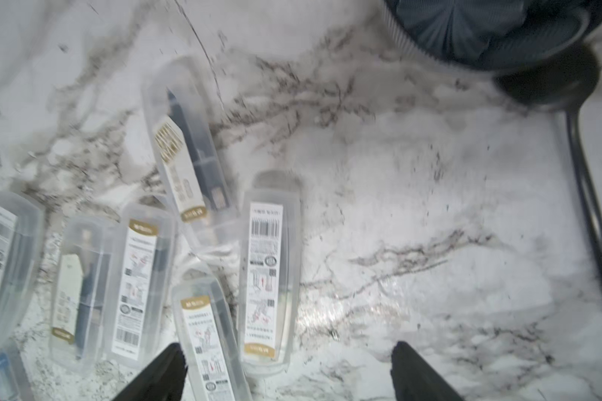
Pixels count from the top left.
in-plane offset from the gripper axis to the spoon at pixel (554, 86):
153 millimeters to the right, then 87 millimeters up
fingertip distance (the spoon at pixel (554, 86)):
201 millimeters
